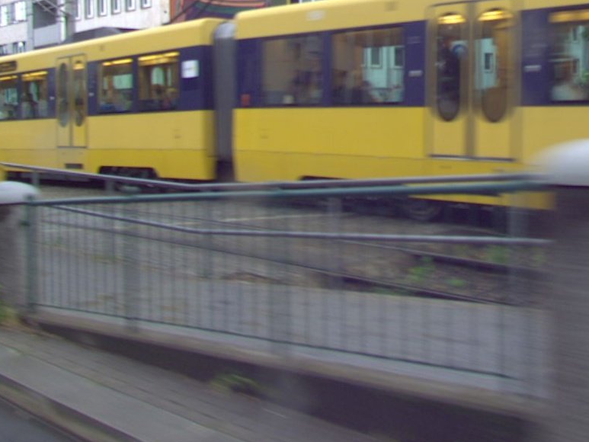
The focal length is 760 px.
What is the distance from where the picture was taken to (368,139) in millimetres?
11373

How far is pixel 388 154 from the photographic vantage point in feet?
36.3

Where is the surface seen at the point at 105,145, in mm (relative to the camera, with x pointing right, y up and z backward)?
(-4091, 1619, -17022)

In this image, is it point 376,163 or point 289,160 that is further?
point 289,160

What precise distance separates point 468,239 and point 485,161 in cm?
120

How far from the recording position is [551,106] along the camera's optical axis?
29.8 ft

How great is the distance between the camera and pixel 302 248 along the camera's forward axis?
12668 millimetres

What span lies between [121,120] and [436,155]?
30.0 feet

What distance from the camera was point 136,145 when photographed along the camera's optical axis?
16.1 m

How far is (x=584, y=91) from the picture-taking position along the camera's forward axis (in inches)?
349

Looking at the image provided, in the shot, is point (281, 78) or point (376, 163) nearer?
point (376, 163)

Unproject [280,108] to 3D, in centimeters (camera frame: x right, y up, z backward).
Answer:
(-24, 189, -1309)

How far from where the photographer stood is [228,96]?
14.1 m

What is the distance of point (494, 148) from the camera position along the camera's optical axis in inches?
382

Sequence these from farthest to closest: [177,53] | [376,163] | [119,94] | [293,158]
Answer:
[119,94] → [177,53] → [293,158] → [376,163]

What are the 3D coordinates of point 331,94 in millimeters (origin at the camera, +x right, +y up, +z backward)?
(599, 1979, -12117)

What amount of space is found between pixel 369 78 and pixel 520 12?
547 centimetres

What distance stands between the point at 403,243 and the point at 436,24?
3.00 meters

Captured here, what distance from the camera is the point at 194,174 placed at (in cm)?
1470

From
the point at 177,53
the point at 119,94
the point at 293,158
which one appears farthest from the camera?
the point at 119,94

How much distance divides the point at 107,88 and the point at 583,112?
37.4 ft

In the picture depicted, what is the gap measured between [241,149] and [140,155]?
2.94 m

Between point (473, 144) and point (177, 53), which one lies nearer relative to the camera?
point (473, 144)
